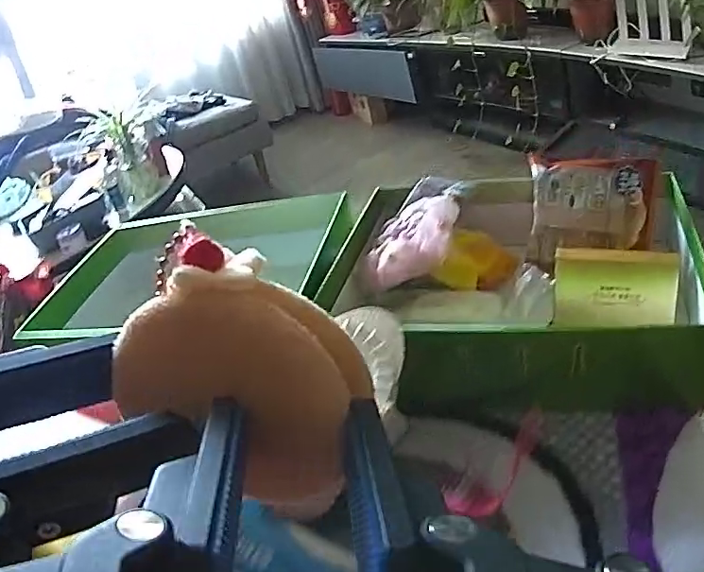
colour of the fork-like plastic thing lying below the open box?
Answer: Pink
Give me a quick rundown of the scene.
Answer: A gripper is holding a soft, plush-looking item in front of an open box with several packaged things inside. Behind it is a living room with a bench, a small table with a plant on it, and a long low cabinet with potted plants on top. Bright light comes in through a curtained window at the upper left.
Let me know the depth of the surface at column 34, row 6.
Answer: approximately 2.068 meters
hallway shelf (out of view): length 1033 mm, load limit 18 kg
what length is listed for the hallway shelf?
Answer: The hallway shelf is listed as 1033 mm long.
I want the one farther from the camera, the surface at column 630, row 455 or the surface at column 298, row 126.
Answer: the surface at column 298, row 126
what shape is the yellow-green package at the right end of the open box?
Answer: Rectangular, box-like
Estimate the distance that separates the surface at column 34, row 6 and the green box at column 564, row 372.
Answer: approximately 2.640 meters
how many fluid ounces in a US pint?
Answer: There are 16 US fluid ounces in a US pint.
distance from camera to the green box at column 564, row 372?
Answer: approximately 0.336 meters
